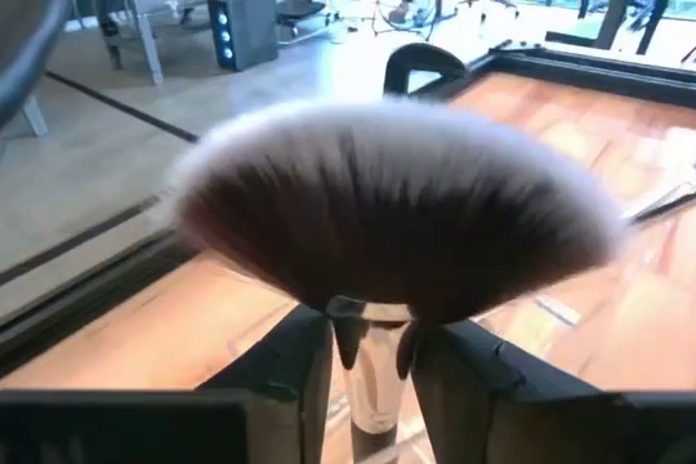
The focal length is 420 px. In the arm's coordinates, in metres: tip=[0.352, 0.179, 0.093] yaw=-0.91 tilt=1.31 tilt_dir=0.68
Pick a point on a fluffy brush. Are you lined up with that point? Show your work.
Fluffy brush: at (386, 201)
Spot straight below the gripper: (371, 309)
Gap right in the image ~ 0.002 m
Gap up in the image ~ -0.013 m (measured in the arm's xy plane; from this camera angle, the point appears above the landing spot)
Image right, in the arm's axes = (cos(yaw), sin(yaw)) = (cos(-0.91), sin(-0.91)) = (0.614, -0.790)
Image up, in the arm's axes = (-sin(yaw), cos(yaw)) = (0.790, 0.614)
Move = gap right * image right + gap up * image up = 0.002 * (0.614, -0.790) + (-0.013) * (0.790, 0.614) = (-0.009, -0.010) m
New position = tip + move = (0.352, 0.179) + (-0.009, -0.010) = (0.343, 0.169) m
Distance to move = sqrt((-0.009)**2 + (-0.010)**2) = 0.013 m
Lined up (within 0.02 m)? 0.013 < 0.02, so yes
